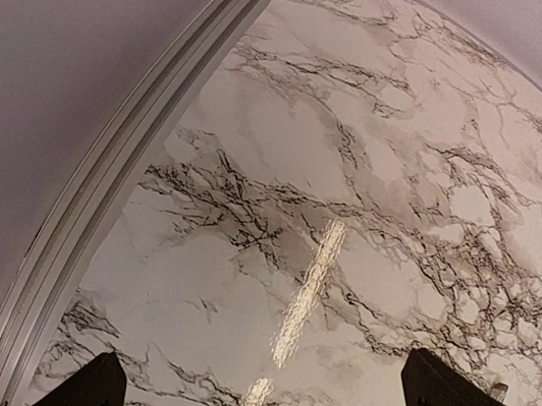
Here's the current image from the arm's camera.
From where the camera sits, does the point at (x=240, y=19) lie nearer than the point at (x=68, y=10)? Return a boolean.
False
How far from the camera would you say the point at (x=292, y=261) is?
24.7 centimeters.
How far is the point at (x=16, y=152) away from the point at (x=350, y=154)?
25.4 centimeters.
Quick one: depth of the point at (x=16, y=152)?
18.2 centimeters.
